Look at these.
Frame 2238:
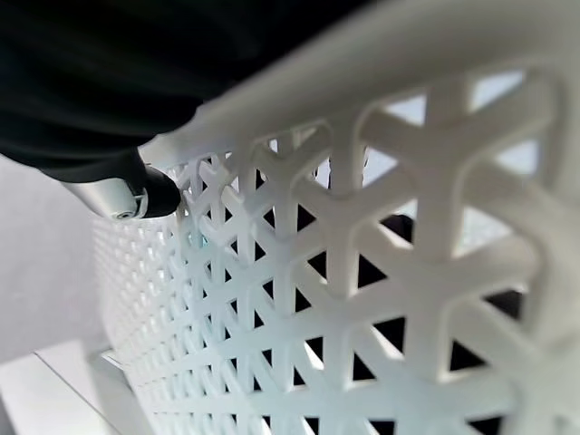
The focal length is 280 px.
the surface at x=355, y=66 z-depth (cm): 6
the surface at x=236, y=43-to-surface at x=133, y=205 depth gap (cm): 5
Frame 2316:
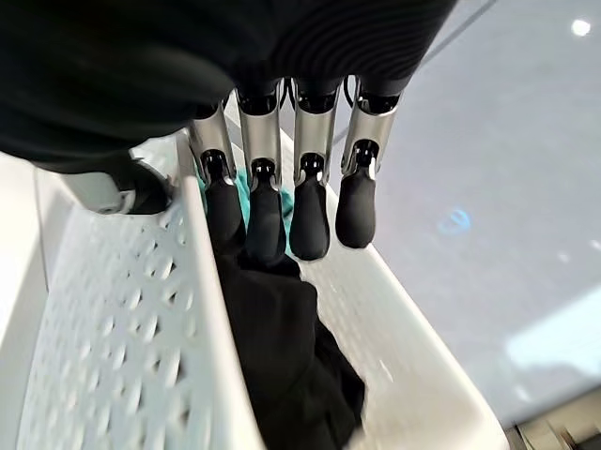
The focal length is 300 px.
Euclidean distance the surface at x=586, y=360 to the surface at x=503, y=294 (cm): 17
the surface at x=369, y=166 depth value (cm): 11
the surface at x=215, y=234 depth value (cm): 12
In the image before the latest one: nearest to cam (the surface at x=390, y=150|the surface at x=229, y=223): surface at x=390, y=150
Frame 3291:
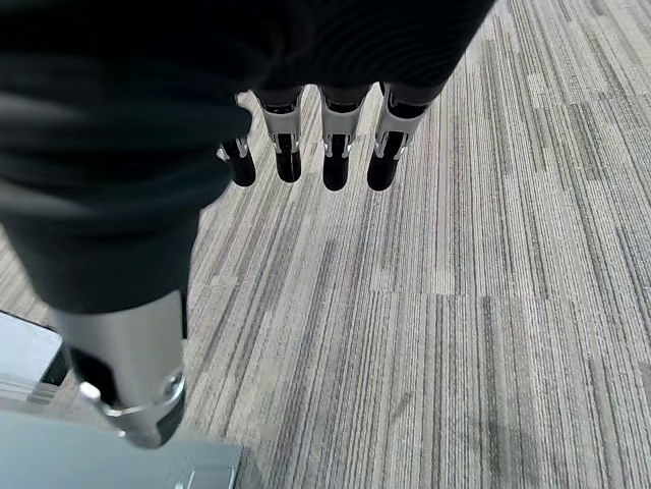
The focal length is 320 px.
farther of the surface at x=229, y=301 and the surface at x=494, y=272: surface at x=229, y=301
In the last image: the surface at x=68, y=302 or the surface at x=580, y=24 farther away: surface at x=580, y=24
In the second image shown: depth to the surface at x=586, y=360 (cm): 52
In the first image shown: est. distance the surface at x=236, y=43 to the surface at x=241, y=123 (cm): 3
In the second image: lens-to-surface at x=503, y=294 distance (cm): 58
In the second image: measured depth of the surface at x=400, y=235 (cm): 66
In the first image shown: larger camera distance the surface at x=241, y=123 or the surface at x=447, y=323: surface at x=241, y=123
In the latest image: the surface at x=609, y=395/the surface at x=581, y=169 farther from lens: surface at x=581, y=169
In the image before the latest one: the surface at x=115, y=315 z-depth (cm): 13
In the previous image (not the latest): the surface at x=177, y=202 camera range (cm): 11
